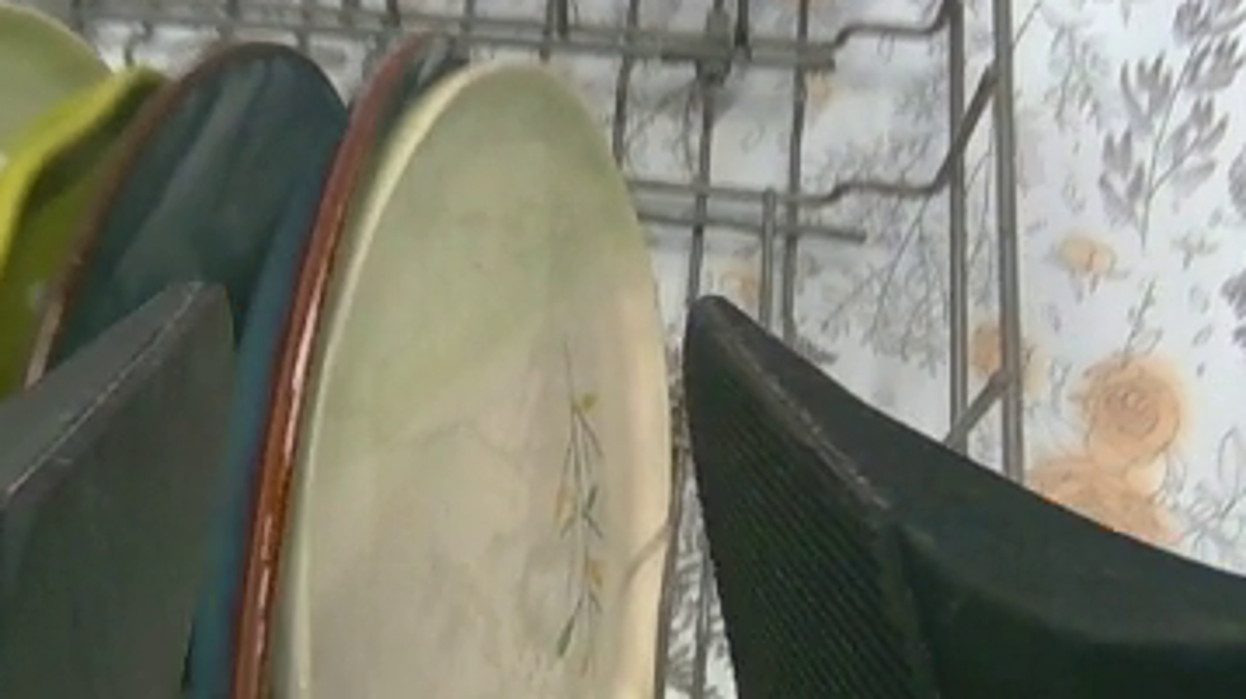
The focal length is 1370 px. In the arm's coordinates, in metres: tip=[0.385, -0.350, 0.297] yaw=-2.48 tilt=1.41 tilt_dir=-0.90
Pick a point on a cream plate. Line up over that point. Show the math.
Cream plate: at (482, 481)
Where the gripper would land: (516, 642)
Gap right in the image ~ -0.006 m
Gap up in the image ~ 0.029 m
Image right, in the arm's axes = (cos(yaw), sin(yaw)) = (cos(-2.48), sin(-2.48)) = (-0.789, -0.614)
Image up, in the arm's axes = (-sin(yaw), cos(yaw)) = (0.614, -0.789)
Move = gap right * image right + gap up * image up = -0.006 * (-0.789, -0.614) + 0.029 * (0.614, -0.789) = (0.023, -0.019) m
Goal = tip + move = (0.385, -0.350) + (0.023, -0.019) = (0.408, -0.369) m
Distance to move = sqrt(0.023**2 + (-0.019)**2) = 0.030 m
Lined up before moving (within 0.02 m)? 0.030 >= 0.02, so no
